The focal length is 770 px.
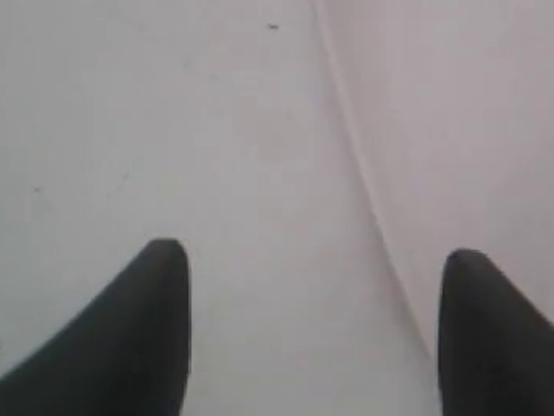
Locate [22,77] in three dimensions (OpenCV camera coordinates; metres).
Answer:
(-0.066, -0.034, 0.206)

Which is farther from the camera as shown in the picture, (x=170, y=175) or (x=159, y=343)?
(x=170, y=175)

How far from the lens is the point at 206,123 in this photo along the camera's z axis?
21.8cm

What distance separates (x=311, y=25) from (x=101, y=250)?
8.6 centimetres

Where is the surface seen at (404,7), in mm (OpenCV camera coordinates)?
(37, -58, 219)

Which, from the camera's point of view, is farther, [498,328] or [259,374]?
[259,374]

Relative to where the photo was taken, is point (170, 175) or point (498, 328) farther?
point (170, 175)

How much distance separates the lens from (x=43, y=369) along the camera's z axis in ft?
0.283

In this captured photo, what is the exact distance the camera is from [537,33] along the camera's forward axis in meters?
0.229

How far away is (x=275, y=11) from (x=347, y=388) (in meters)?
0.120

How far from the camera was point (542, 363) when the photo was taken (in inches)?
3.65

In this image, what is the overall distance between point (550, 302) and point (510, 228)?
30 mm

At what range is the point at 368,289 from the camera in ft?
0.795

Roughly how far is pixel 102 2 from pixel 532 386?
0.518 feet

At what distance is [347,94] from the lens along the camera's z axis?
0.223 m

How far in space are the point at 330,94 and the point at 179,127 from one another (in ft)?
0.145

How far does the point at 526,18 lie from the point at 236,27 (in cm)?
8.9

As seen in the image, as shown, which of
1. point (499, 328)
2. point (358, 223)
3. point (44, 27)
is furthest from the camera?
point (358, 223)

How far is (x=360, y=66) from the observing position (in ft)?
0.728

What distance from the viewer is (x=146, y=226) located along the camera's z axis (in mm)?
223

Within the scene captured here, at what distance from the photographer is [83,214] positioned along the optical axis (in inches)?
8.62

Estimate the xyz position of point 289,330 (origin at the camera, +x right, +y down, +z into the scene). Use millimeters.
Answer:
(4, 37, 241)

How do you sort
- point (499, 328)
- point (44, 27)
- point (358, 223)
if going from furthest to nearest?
1. point (358, 223)
2. point (44, 27)
3. point (499, 328)
